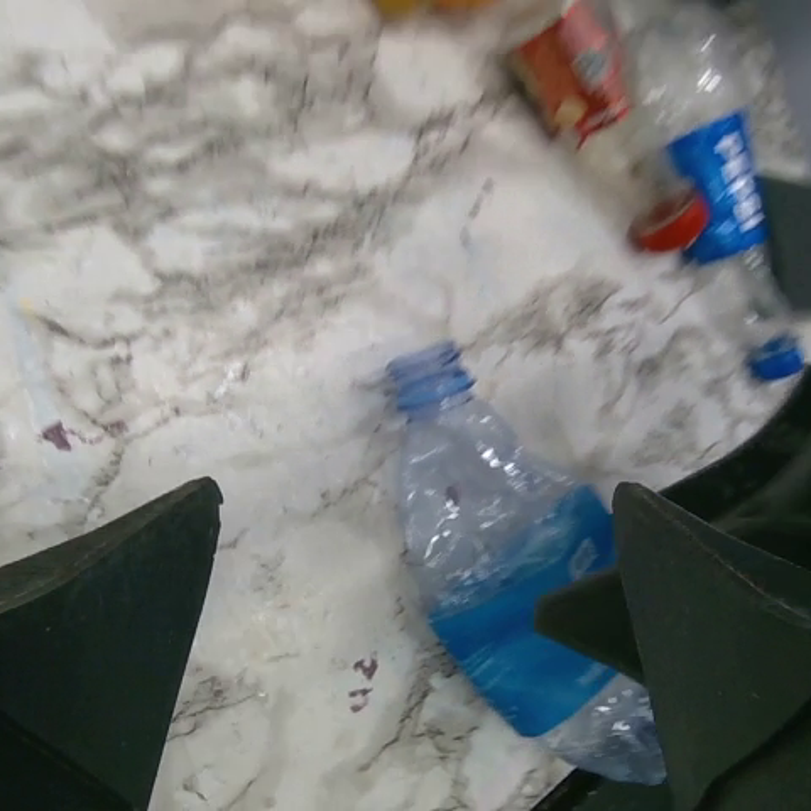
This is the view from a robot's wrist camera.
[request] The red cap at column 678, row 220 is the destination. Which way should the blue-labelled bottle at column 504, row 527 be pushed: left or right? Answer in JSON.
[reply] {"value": "right"}
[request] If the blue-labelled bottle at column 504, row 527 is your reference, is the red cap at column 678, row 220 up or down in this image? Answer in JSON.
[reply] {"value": "up"}
